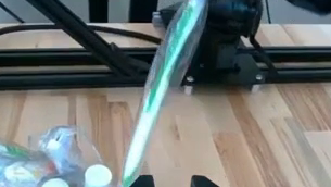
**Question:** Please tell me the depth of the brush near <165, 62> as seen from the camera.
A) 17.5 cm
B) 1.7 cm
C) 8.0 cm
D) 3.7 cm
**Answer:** A) 17.5 cm

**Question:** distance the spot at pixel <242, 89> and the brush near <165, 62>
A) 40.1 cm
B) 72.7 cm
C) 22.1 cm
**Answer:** A) 40.1 cm

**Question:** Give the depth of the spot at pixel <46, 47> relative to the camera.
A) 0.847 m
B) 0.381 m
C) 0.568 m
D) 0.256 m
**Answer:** C) 0.568 m

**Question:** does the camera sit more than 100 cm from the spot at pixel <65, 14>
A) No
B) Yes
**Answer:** A) No

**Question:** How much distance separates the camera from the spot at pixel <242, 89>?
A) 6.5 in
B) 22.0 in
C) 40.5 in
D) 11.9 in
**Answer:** B) 22.0 in

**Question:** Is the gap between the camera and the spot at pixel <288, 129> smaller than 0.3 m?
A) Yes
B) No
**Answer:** B) No

